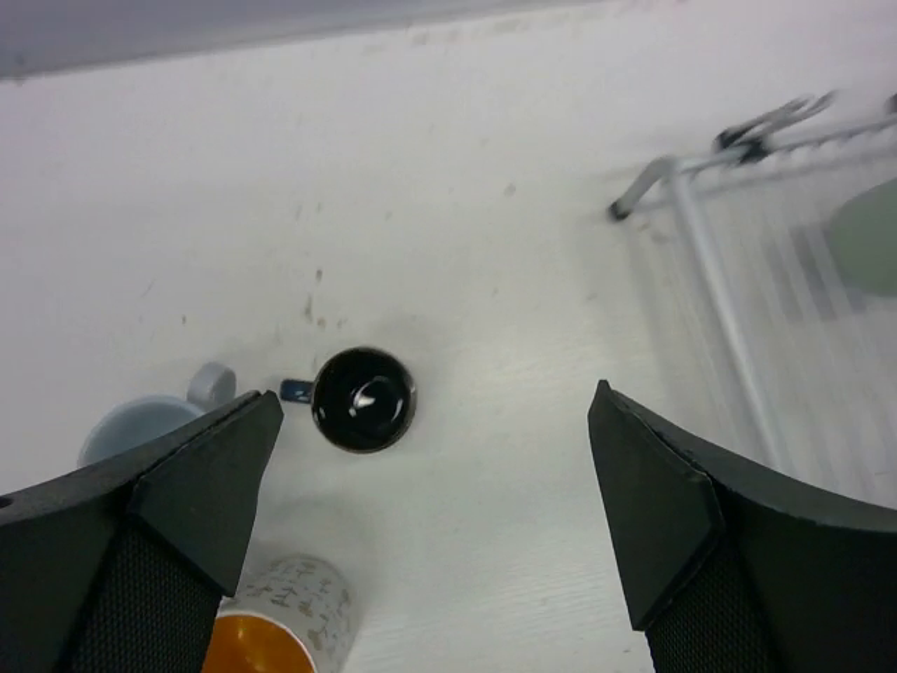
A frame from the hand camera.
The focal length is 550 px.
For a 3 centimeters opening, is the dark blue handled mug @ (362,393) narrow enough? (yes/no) no
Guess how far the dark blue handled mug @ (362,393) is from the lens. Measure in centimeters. The camera is 34.1 centimeters from the dark blue handled mug @ (362,393).
